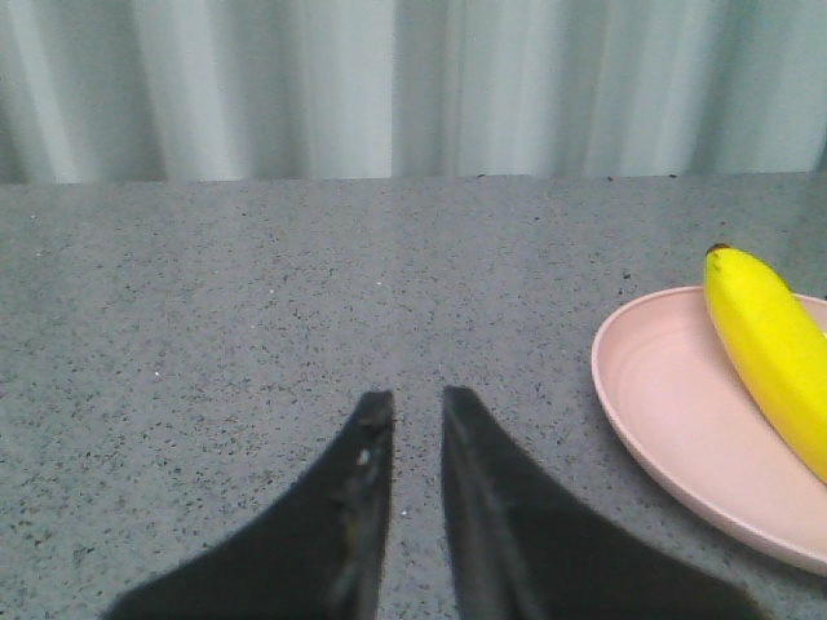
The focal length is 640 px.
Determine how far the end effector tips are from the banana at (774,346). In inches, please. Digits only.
10.2
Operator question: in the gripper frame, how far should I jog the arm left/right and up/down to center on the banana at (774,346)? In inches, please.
right by 6.9; down by 2.5
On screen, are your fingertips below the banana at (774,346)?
yes
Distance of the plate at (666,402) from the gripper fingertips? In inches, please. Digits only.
9.9
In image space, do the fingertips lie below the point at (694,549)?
no
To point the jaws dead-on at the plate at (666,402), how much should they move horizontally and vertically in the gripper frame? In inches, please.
right by 5.2; down by 4.0
